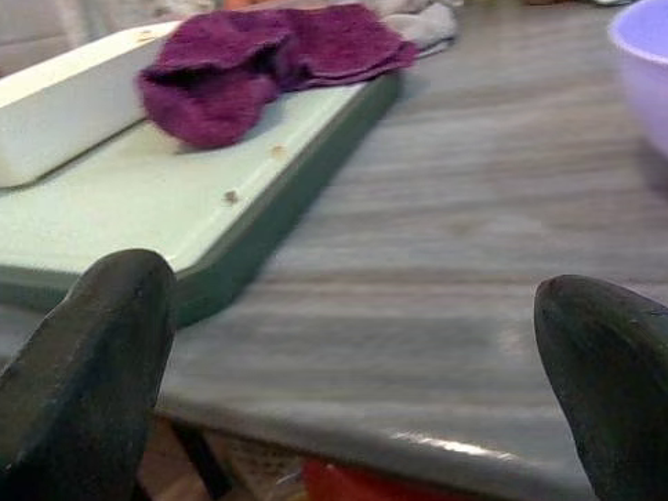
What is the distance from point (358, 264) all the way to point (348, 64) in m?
0.203

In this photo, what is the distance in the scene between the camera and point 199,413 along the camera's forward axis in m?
0.202

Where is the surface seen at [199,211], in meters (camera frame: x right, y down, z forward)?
(-0.067, -0.019, 0.276)

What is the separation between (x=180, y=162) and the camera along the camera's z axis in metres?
0.340

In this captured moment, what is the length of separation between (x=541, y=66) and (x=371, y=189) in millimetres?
188

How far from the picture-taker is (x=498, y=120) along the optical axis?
1.109 feet

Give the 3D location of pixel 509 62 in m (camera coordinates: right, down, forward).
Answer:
(0.132, -0.141, 0.424)

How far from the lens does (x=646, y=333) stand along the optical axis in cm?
7.4

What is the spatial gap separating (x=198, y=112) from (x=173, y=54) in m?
0.045

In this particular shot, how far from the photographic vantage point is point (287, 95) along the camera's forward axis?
0.398m

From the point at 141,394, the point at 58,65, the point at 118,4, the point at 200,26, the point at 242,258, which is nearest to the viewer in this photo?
the point at 141,394

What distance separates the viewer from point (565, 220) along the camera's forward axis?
0.240 meters

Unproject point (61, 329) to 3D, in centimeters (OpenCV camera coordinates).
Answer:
(-3.5, 1.0, 7.1)

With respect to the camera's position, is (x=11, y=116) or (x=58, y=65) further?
(x=58, y=65)

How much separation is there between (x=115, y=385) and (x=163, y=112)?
0.287 meters

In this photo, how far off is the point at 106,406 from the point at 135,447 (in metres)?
0.014

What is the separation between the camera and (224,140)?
0.335 metres

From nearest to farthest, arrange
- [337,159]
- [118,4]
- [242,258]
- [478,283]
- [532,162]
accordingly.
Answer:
[478,283], [242,258], [532,162], [337,159], [118,4]

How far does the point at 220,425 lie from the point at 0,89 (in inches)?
13.76

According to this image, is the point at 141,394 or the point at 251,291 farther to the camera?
the point at 251,291

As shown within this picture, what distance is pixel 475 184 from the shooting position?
0.923 feet

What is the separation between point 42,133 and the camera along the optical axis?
0.362 meters

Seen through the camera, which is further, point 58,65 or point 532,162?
point 58,65
